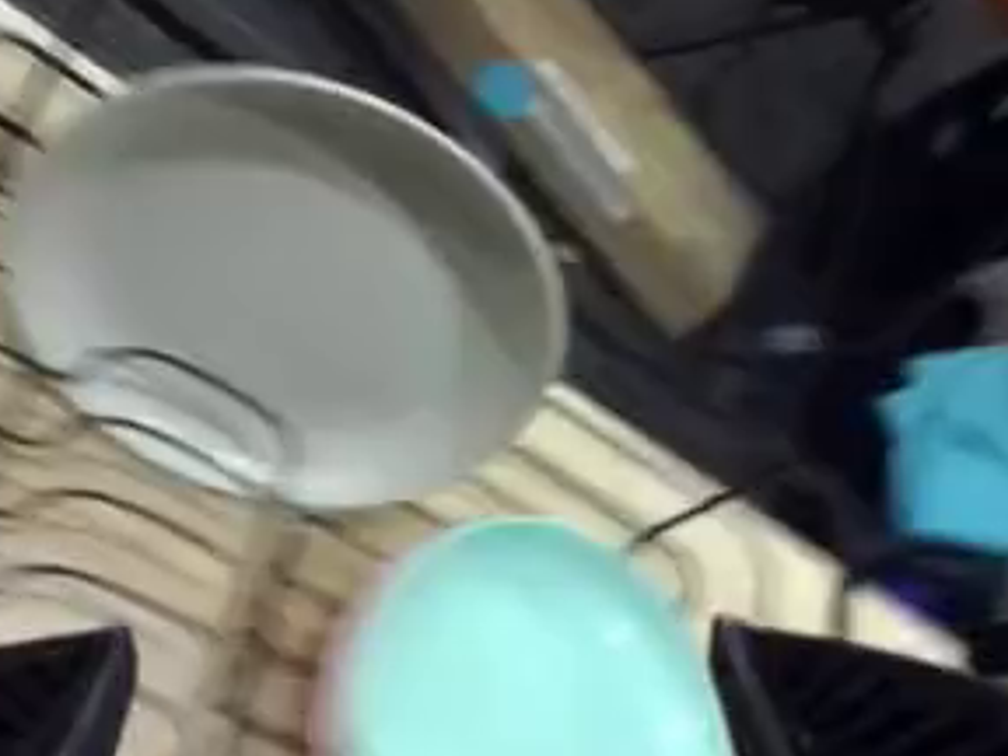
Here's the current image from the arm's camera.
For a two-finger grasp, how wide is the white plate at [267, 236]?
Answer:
174 millimeters.
